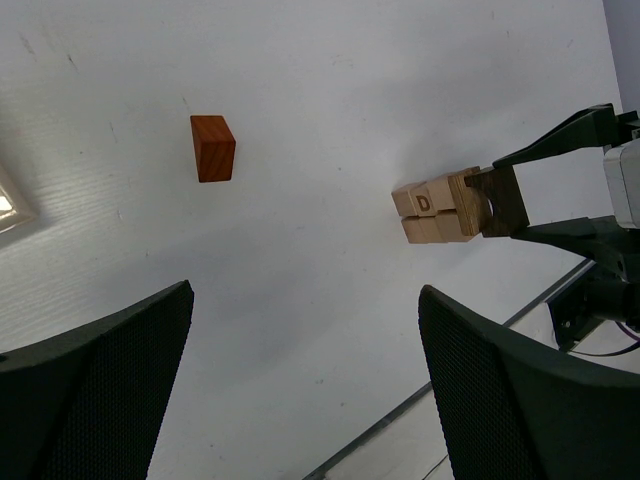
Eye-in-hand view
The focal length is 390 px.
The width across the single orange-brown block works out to 3.4cm.
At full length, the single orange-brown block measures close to 5.9cm.
